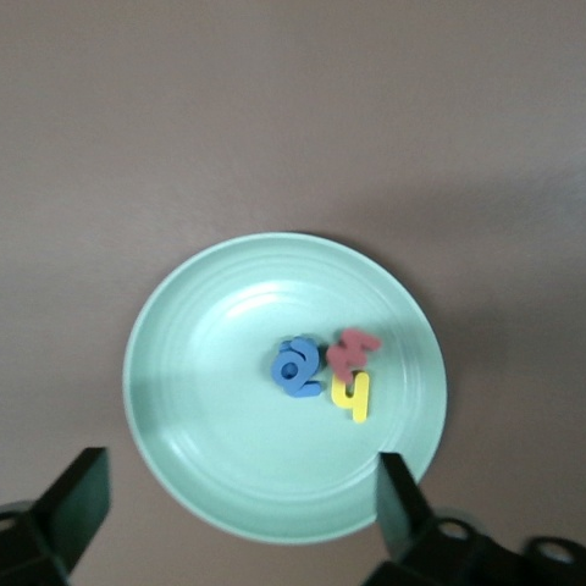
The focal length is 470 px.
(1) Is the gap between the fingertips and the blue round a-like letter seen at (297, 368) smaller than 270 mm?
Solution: yes
